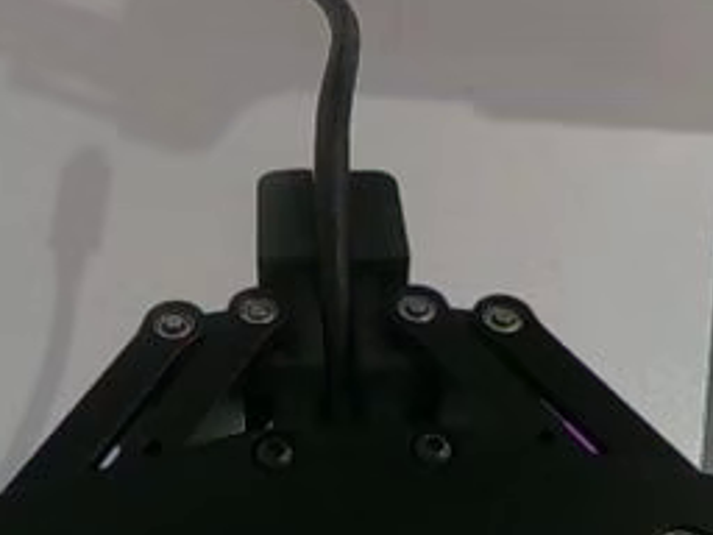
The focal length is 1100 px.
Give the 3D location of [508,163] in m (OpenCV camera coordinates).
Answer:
(0.049, -0.034, 0.356)

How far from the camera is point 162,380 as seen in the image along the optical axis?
144 millimetres

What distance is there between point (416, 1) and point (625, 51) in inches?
3.00

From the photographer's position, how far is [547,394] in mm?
145

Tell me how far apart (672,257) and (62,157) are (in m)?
0.19

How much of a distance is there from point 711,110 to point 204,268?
185 mm

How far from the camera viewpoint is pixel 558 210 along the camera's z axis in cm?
34.9

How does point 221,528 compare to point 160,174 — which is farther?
point 160,174

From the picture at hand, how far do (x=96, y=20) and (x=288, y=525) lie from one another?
11.46 inches

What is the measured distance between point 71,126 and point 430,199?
116mm

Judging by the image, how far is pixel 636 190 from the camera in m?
0.36

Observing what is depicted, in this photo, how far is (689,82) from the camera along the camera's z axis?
0.39 meters

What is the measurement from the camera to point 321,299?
156 millimetres

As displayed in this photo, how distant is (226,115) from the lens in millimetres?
352

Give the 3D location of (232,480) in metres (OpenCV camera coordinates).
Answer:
(-0.013, 0.022, 0.115)

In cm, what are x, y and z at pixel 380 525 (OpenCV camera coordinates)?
(0.2, 2.5, 11.1)

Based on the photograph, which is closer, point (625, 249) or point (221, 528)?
point (221, 528)

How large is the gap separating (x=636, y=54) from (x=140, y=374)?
0.29 metres

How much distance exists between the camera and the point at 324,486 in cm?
11.5

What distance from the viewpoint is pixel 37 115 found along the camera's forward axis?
344mm
